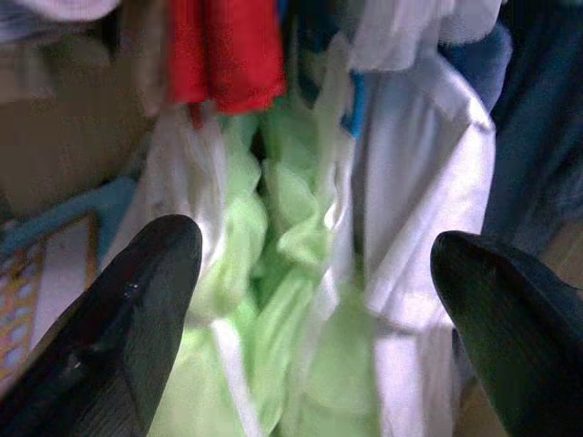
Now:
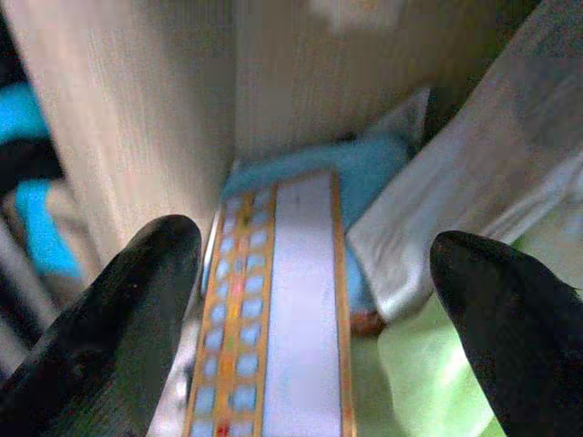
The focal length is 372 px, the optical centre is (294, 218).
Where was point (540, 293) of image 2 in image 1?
on the gripper
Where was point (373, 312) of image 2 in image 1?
hidden
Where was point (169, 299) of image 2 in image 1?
on the gripper
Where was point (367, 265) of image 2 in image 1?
hidden
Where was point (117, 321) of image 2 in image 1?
on the gripper
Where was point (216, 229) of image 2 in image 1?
out of view
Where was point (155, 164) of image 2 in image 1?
out of view
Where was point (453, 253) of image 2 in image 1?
on the gripper
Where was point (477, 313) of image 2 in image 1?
on the gripper
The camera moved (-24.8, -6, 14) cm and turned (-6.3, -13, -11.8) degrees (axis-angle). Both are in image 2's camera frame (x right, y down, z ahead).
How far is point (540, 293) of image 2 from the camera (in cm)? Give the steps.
Match in image 1: it moves with the camera, so can't triangulate
Depth ≈ 6.5 cm
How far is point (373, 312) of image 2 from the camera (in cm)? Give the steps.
Match in image 1: hidden, so can't triangulate
Depth ≈ 42.7 cm
